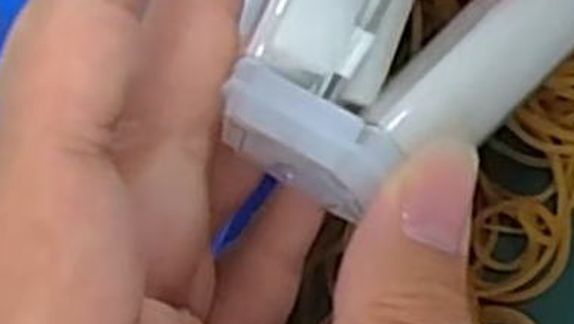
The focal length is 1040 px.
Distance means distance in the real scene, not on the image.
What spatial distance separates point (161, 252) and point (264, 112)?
1.07 inches

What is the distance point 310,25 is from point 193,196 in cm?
3.2

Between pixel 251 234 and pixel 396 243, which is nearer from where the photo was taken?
pixel 396 243

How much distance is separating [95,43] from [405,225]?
55mm

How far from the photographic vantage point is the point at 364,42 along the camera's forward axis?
0.533 feet

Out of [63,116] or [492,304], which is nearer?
[63,116]

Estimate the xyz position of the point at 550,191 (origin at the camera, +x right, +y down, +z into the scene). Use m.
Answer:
(0.063, 0.007, 0.253)

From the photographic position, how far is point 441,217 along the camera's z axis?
160 mm

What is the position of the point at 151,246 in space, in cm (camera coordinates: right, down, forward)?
(-2.1, 1.3, 15.7)

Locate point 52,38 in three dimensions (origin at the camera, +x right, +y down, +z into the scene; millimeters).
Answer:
(-30, -16, 132)

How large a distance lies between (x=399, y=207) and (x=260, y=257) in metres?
0.045

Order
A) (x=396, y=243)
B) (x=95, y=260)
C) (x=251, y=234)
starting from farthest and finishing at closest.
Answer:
(x=251, y=234)
(x=396, y=243)
(x=95, y=260)

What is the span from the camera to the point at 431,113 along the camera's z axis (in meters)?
0.163

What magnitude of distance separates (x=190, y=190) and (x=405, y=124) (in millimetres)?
35

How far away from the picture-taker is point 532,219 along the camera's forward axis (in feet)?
0.806

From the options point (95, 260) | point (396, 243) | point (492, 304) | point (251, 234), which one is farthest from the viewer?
point (492, 304)

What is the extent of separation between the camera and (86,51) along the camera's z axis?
13.3 centimetres

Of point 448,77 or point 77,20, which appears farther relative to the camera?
point 448,77

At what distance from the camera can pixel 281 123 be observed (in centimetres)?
16.2

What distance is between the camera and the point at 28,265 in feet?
0.413

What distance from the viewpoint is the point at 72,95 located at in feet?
0.432

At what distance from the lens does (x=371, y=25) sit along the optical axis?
0.536 ft
